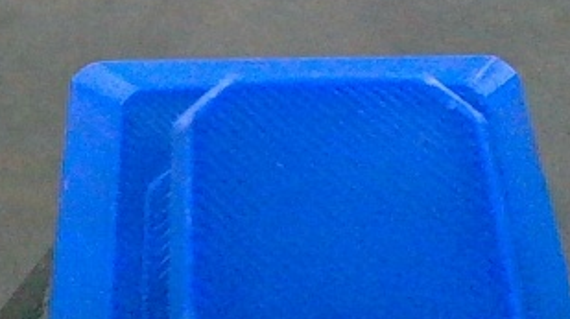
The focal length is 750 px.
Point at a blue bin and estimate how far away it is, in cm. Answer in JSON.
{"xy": [314, 305], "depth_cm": 6.3}
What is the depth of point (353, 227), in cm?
6.6
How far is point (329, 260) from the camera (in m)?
0.065
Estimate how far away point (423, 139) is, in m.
0.070
